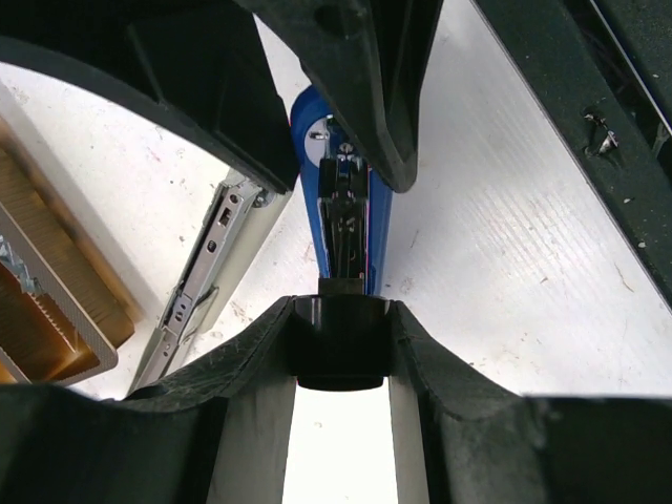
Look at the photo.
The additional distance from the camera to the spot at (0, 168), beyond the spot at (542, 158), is 0.106 metres.
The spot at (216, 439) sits 0.064 metres from the camera.
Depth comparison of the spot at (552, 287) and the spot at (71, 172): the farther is the spot at (71, 172).
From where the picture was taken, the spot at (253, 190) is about 0.246 metres away.
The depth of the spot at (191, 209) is 0.295 metres.
